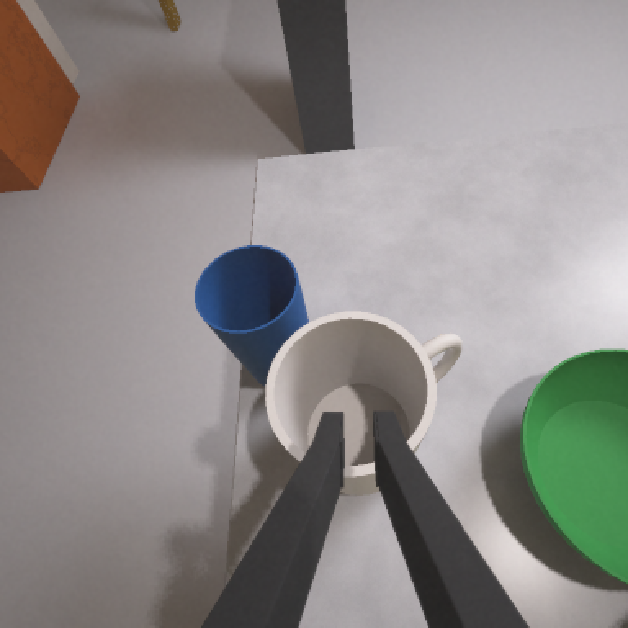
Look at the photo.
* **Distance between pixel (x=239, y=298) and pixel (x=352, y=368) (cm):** 10.0
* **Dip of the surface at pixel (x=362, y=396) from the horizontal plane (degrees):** 0
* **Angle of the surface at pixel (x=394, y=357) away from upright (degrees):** 1
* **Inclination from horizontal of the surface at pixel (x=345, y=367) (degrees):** 89
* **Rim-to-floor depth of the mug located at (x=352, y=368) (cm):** 10.6
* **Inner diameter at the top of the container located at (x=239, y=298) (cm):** 6.3
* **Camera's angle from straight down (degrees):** 31
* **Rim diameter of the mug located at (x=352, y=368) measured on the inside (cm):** 8.3
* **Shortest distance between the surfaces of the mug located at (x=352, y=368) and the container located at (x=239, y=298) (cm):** 1.3
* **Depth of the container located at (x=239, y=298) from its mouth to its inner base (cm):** 11.0
